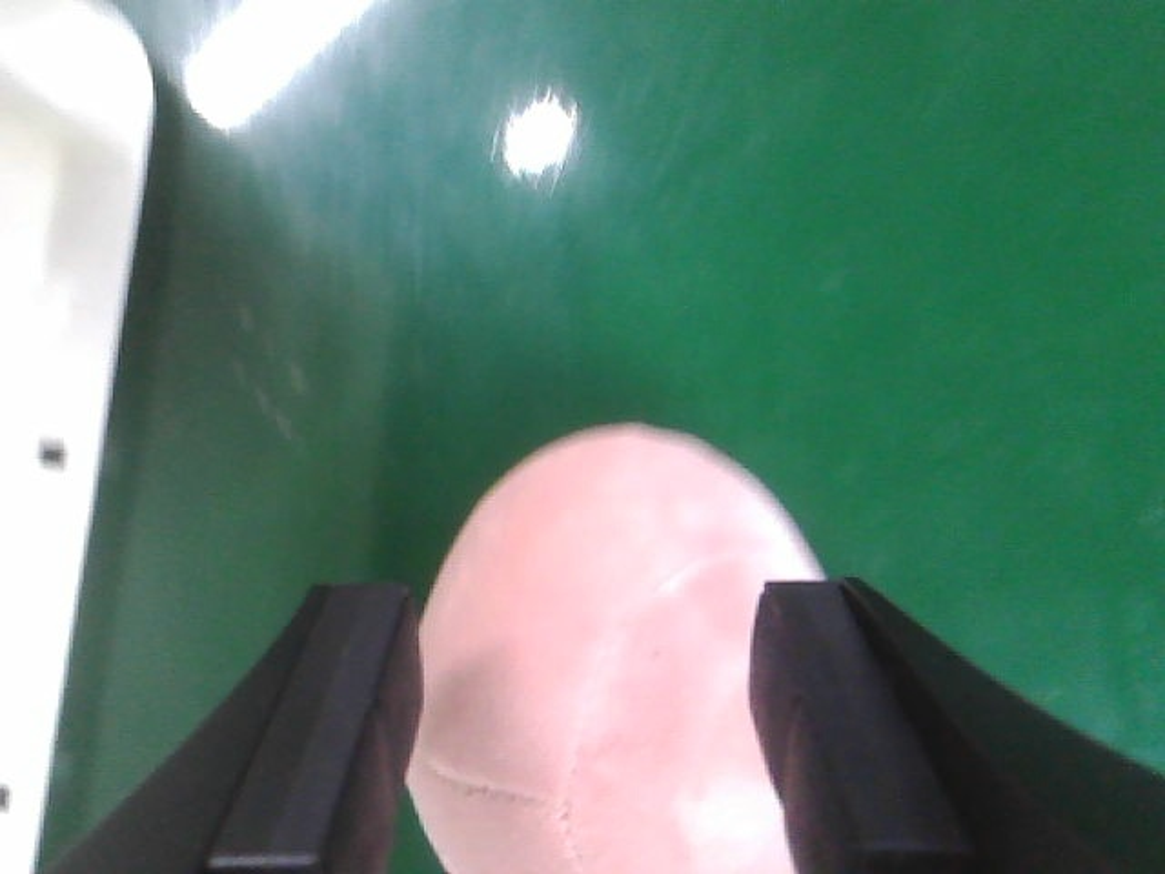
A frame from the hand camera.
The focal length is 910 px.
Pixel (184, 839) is 5.0 inches above the table.
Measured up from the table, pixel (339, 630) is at 4.0 inches.
